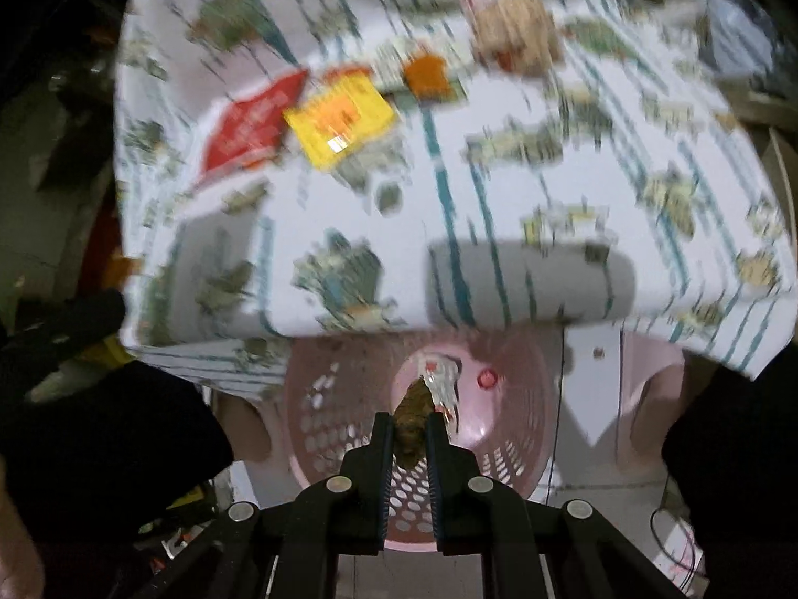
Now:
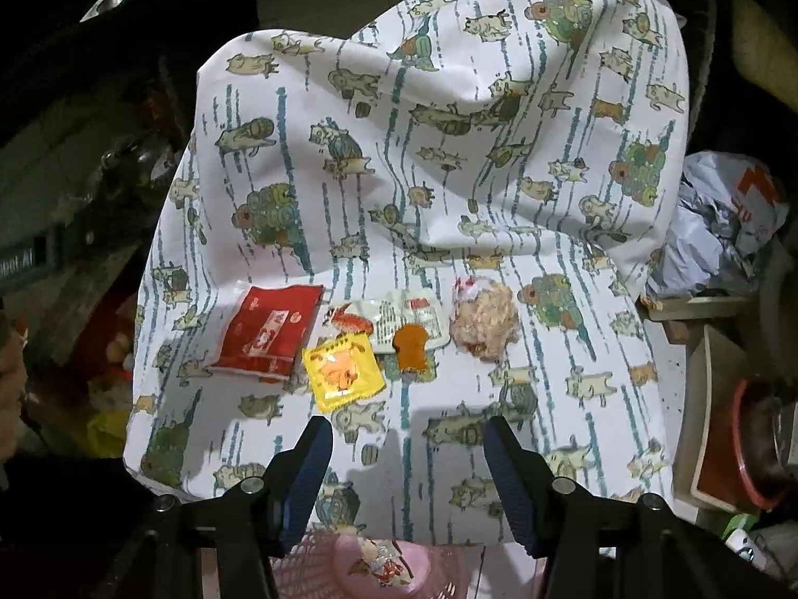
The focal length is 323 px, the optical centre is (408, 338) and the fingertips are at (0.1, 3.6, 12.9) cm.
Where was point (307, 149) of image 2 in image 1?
out of view
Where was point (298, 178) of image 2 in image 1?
out of view
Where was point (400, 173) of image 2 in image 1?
out of view
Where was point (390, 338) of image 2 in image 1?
[397, 74]
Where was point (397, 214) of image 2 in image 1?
out of view
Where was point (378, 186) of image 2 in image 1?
out of view
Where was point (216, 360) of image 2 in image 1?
[197, 180]
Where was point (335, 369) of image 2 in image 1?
[326, 113]
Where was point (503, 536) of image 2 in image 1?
[613, 298]
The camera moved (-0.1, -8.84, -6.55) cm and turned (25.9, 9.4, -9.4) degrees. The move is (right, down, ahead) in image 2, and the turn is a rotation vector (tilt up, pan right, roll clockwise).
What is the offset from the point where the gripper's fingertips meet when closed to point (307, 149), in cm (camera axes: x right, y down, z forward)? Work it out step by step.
Same point in image 1: out of view, so can't triangulate
Estimated depth ≈ 21.9 cm
Right of the camera ≈ -8.2 cm
Down from the camera ≈ -15.3 cm
Offset = (right, down, depth) − fingertips = (-8.2, -15.3, 21.9) − (0.1, 3.6, 12.9) = (-8.3, -18.9, 9.0) cm
Is that point where the fingertips would close? no
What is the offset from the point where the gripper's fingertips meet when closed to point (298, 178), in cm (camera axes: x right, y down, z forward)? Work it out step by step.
Same point in image 1: out of view, so can't triangulate
Estimated depth ≈ 24.8 cm
Right of the camera ≈ -9.8 cm
Down from the camera ≈ -14.1 cm
Offset = (right, down, depth) − fingertips = (-9.8, -14.1, 24.8) − (0.1, 3.6, 12.9) = (-9.9, -17.7, 11.9) cm
Is that point where the fingertips would close? no
